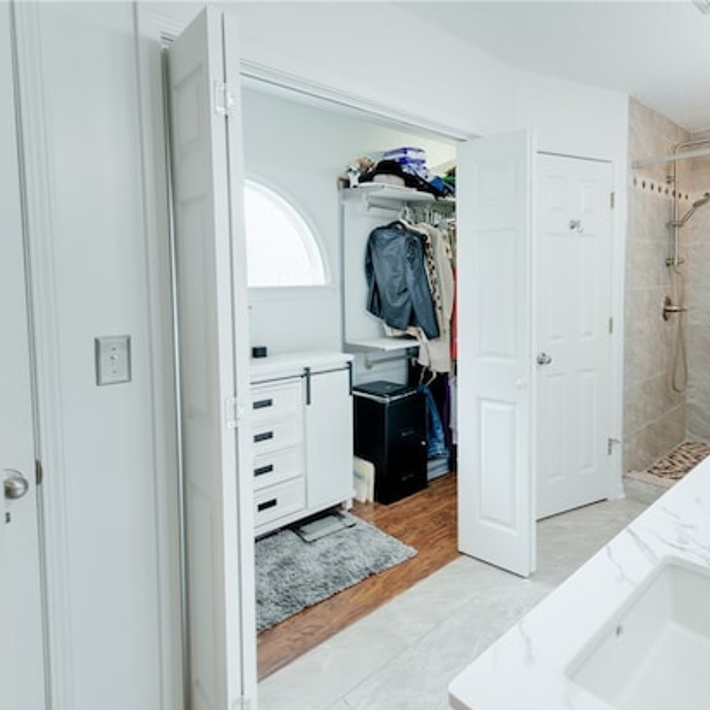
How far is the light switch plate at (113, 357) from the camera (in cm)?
139.4
